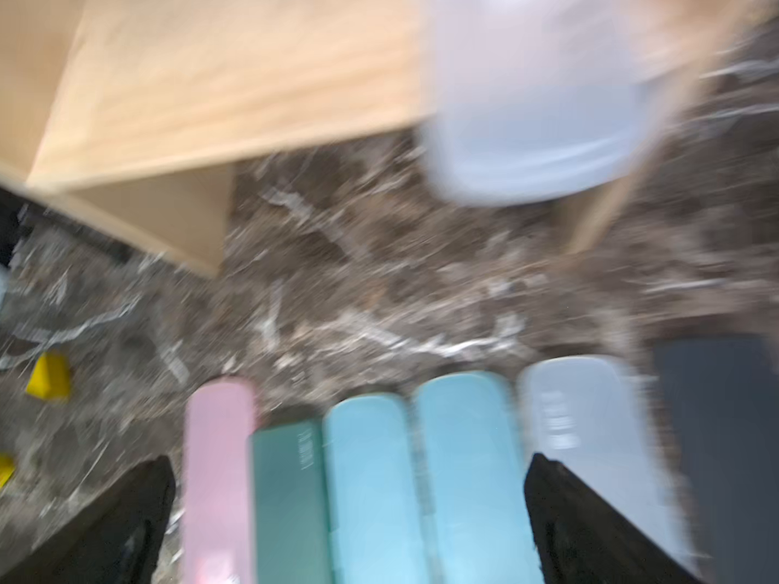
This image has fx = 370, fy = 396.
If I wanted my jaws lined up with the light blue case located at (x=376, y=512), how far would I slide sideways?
Right: 2.6 cm
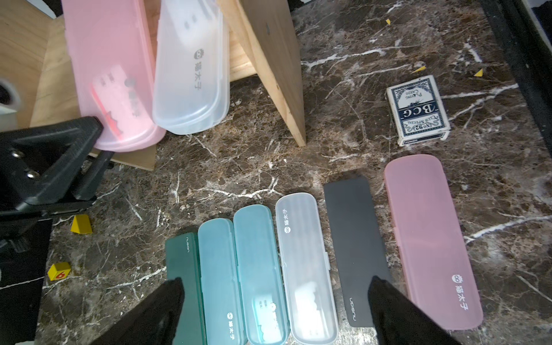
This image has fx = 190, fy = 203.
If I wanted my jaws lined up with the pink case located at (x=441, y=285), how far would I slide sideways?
Right: 22.4 cm
